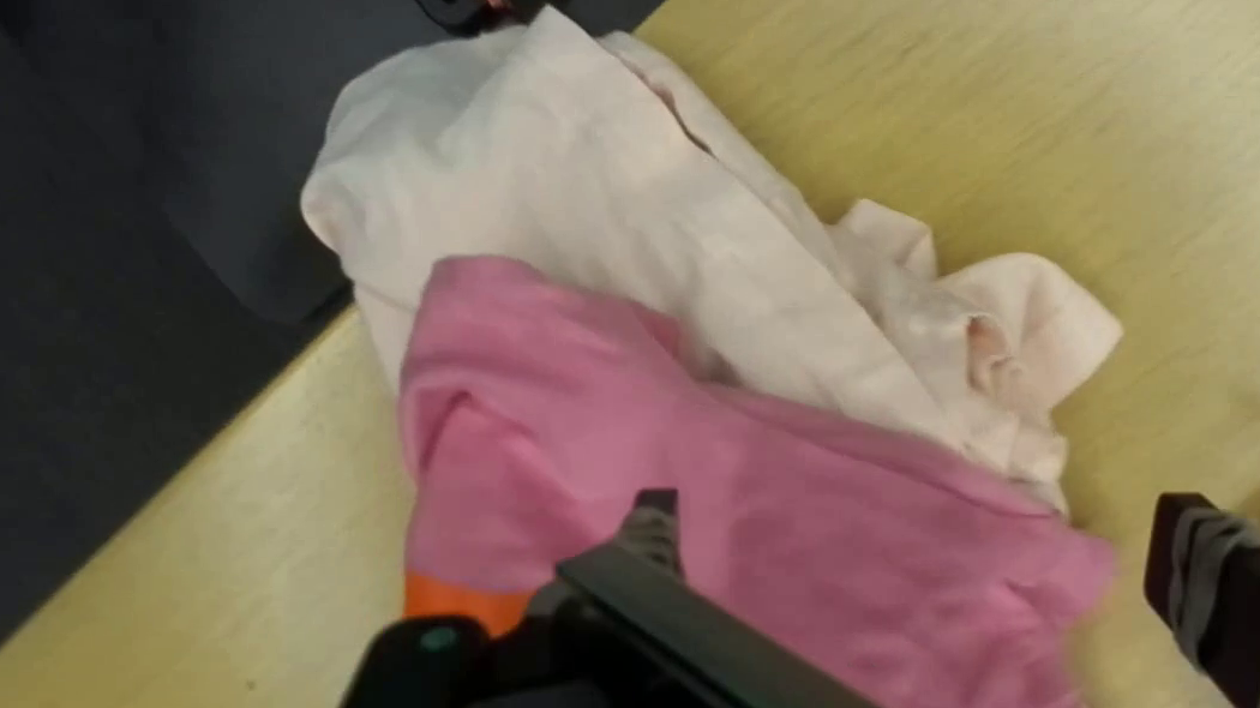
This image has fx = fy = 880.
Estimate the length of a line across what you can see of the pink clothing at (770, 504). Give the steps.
Physical span ~ 18.4 cm
Edges: (401, 398), (1097, 598)
Span in the image = sqrt((1097 - 401)**2 + (598 - 398)**2) = 724 px
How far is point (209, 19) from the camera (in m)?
0.378
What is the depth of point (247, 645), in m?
0.267
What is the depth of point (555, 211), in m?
0.225
